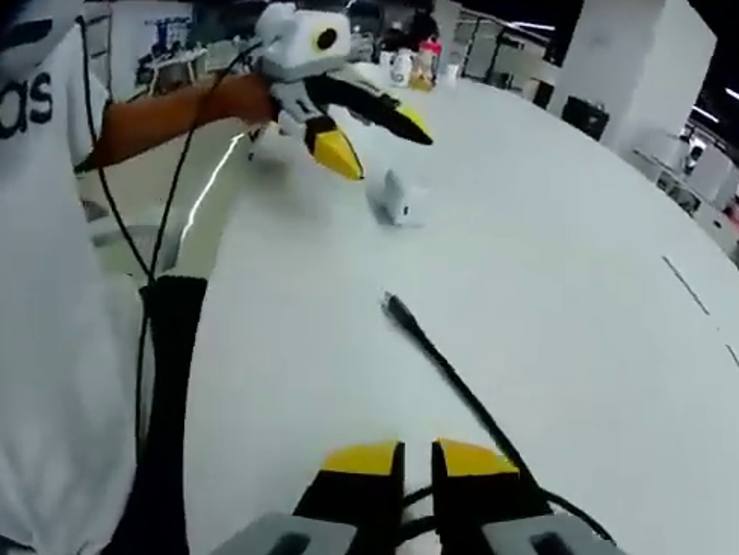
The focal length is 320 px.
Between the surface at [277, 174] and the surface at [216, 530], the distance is 324 millimeters.
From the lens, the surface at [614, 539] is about 91 millimeters away.
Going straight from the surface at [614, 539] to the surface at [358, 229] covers 293 millimeters.
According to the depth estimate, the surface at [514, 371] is 178 millimeters from the camera.
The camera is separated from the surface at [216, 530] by 98 millimeters.
